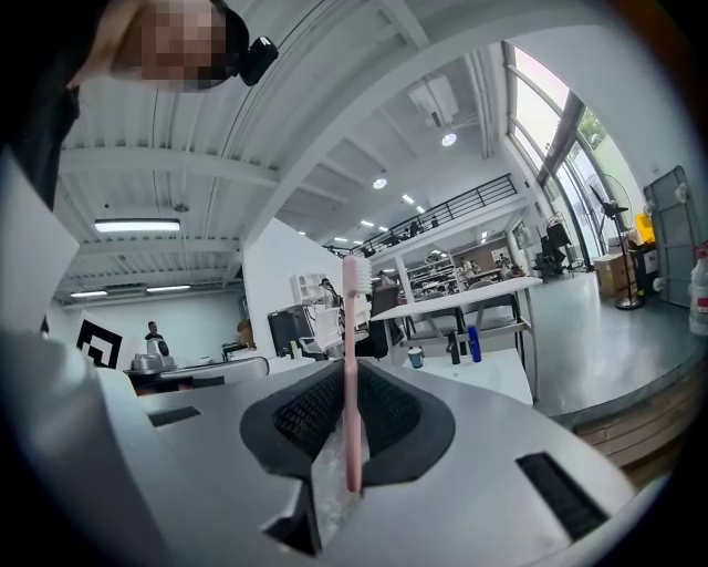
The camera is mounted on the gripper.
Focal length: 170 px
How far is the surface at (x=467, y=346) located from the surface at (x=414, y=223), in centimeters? 605.2
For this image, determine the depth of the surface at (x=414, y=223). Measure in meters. 6.322
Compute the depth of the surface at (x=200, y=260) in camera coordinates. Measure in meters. 3.017
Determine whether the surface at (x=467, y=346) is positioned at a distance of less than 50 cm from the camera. Nope
